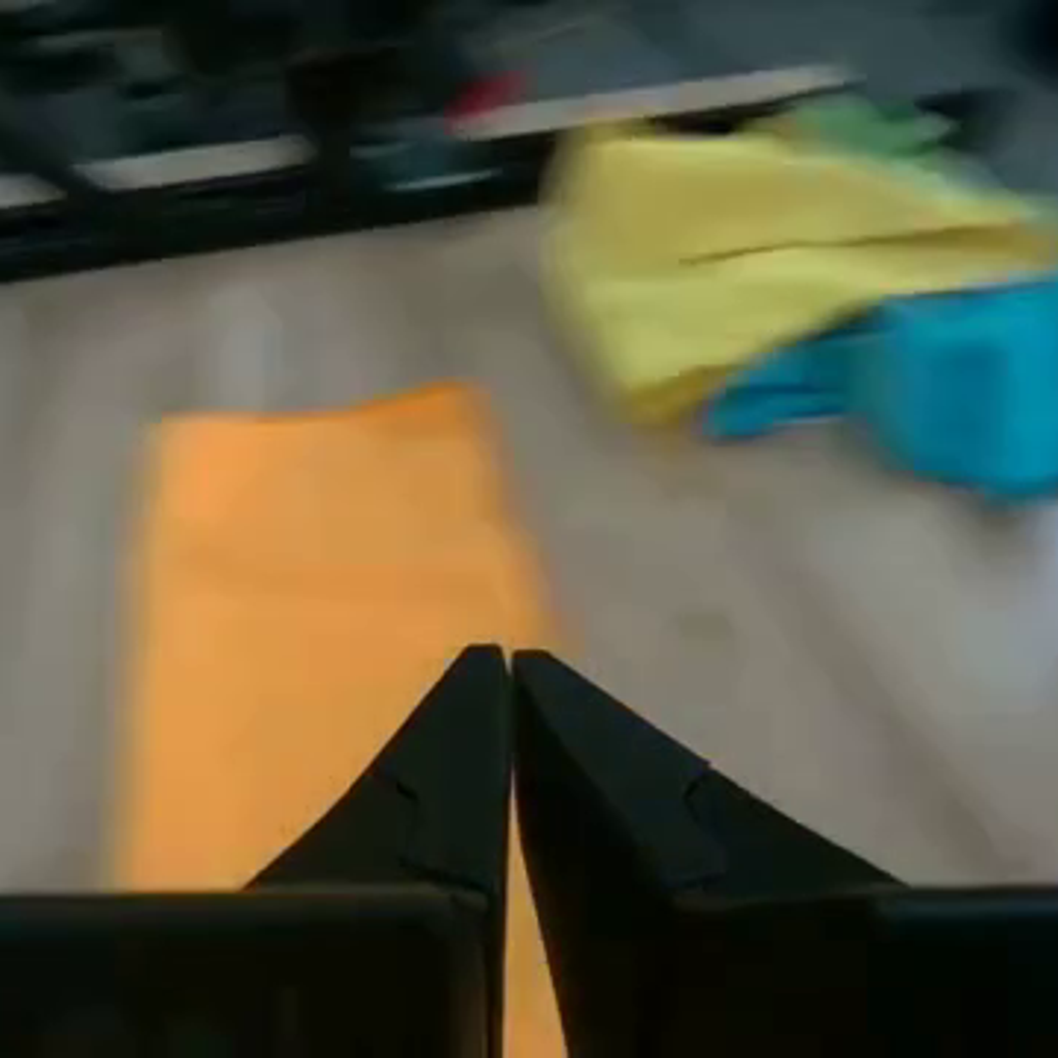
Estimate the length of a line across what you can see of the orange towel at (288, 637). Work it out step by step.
Actual size ≈ 15.6 cm
Endpoints: (127, 637), (545, 637)
Size in the image = 545 - 127 = 418 px
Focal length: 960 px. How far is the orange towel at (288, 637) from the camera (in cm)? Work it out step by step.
Distance from the camera = focal length * actual size / size in the image = 960 * 15.6 / 418 = 35.8 cm
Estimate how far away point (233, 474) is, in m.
0.429
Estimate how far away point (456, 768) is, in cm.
7.5
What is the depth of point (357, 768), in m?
0.307
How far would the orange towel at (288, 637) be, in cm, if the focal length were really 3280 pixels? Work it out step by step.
Distance from the camera = focal length * actual size / size in the image = 3280 * 15.6 / 418 = 122.4 cm
